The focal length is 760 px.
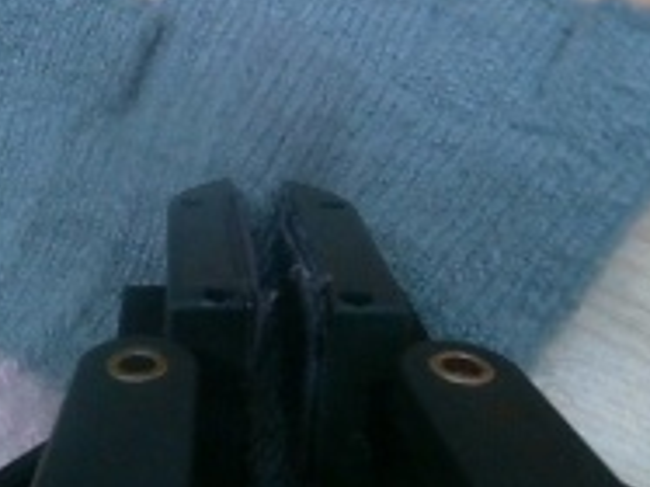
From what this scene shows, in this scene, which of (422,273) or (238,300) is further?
(422,273)

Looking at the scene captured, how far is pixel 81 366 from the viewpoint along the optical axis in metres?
0.068

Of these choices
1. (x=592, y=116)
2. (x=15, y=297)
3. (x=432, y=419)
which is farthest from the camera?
(x=592, y=116)

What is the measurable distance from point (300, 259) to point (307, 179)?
0.073ft

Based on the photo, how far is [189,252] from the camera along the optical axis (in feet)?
0.275

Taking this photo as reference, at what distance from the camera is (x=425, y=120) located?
4.45 inches

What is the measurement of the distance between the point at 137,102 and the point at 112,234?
0.024 m

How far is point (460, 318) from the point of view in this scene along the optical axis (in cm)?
10.1

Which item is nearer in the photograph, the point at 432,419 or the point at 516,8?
the point at 432,419

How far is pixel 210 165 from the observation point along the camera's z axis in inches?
4.16

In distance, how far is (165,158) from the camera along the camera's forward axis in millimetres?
105

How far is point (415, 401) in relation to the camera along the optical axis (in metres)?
0.069

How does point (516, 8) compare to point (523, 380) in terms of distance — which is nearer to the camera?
point (523, 380)

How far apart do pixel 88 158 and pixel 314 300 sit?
0.137ft

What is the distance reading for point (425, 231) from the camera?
4.12 inches

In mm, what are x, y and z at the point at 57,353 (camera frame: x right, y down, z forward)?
(-33, 14, 90)

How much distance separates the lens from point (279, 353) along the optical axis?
3.55 inches

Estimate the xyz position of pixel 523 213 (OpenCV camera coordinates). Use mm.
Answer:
(25, -4, 106)

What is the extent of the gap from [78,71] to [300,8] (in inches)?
1.48

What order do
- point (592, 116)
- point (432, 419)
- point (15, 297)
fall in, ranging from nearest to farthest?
point (432, 419) → point (15, 297) → point (592, 116)

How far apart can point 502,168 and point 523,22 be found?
0.029 metres

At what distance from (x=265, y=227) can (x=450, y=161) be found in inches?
1.09

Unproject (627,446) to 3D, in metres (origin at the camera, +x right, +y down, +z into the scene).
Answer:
(0.042, 0.029, 0.119)
